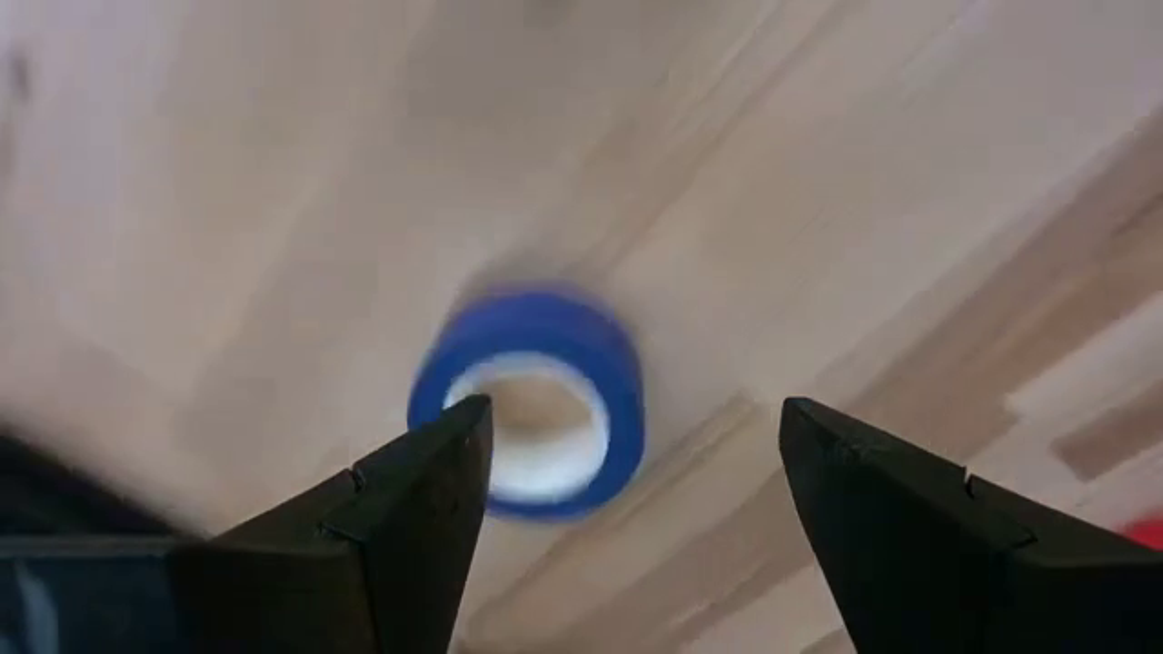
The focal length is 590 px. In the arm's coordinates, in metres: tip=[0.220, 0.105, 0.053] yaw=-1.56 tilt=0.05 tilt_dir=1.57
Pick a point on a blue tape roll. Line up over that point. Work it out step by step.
Blue tape roll: at (542, 327)
Where the gripper would land: (633, 331)
Gap right in the picture ≈ -0.023 m
Gap up in the picture ≈ 0.006 m
Picture right, in the arm's axes = (cos(yaw), sin(yaw)) = (cos(-1.56), sin(-1.56)) = (0.011, -1.000)
Picture up, in the arm's axes = (-sin(yaw), cos(yaw)) = (1.000, 0.011)
Move = gap right × picture right + gap up × picture up = -0.023 × (0.011, -1.000) + 0.006 × (1.000, 0.011) = (0.006, 0.023) m
New position = tip + move = (0.220, 0.105) + (0.006, 0.023) = (0.226, 0.128) m
Distance to move = √(0.006² + 0.023²) = 0.024 m
Already lined up (within 0.02 m)? 0.024 ≥ 0.02, so no
